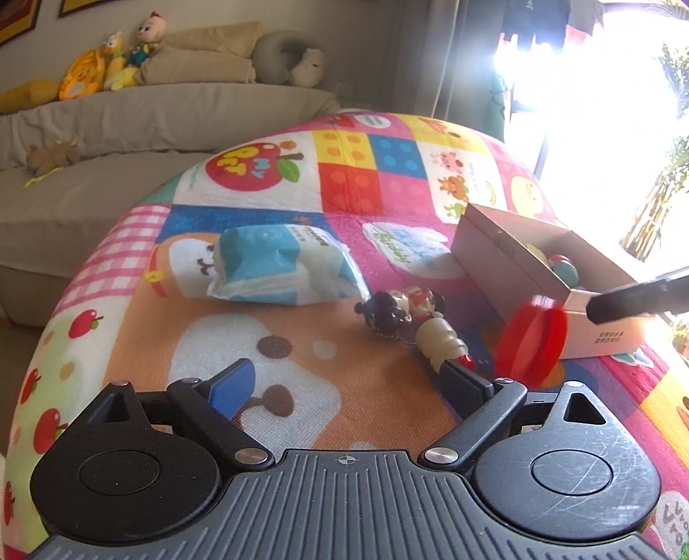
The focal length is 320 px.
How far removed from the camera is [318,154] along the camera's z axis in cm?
46.6

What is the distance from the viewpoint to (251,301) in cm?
21.4

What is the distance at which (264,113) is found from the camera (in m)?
1.025

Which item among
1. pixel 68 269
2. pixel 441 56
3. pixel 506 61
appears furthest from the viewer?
pixel 506 61

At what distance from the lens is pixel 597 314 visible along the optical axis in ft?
0.393

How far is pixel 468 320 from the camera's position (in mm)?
264

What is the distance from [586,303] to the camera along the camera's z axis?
200mm

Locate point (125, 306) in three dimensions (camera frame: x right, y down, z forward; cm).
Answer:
(-16.0, 1.6, 19.4)

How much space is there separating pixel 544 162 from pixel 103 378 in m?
3.138

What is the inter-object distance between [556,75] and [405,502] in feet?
9.470

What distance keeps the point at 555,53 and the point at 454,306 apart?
7.092 feet

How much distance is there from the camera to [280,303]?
0.232m

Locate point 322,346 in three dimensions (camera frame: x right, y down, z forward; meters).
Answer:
(-0.015, 0.041, 0.208)

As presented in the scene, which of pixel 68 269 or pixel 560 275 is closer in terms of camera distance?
pixel 560 275

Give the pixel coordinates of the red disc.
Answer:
[532,340]

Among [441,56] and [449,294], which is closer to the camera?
[449,294]

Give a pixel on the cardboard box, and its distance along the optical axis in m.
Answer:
[517,254], 0.257 m

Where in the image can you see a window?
(603, 108)

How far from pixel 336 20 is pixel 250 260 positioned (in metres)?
1.387

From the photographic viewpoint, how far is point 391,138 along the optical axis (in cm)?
54.2
